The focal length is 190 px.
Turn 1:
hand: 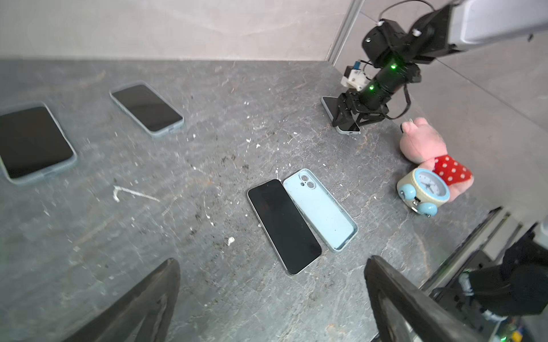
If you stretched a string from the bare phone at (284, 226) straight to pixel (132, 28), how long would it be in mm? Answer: Around 579 mm
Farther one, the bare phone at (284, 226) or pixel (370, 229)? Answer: Pixel (370, 229)
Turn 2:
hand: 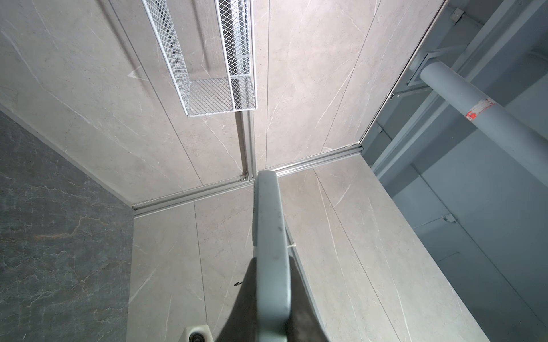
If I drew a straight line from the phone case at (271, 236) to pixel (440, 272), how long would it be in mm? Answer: Around 850 mm
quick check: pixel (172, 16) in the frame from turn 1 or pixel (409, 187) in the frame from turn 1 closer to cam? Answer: Pixel (409, 187) in the frame from turn 1
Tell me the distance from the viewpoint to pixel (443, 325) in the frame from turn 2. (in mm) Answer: Around 562 mm
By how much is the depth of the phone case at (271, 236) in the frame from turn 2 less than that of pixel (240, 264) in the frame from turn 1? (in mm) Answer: 198 mm
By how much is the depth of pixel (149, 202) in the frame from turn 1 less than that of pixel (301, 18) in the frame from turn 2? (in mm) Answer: 95 mm
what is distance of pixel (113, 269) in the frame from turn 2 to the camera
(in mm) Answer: Around 485 mm
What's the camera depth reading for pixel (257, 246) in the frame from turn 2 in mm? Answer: Around 77 mm
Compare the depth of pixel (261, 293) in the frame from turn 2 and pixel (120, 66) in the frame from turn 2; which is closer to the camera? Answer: Pixel (261, 293) in the frame from turn 2
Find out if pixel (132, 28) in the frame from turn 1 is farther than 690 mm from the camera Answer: Nope
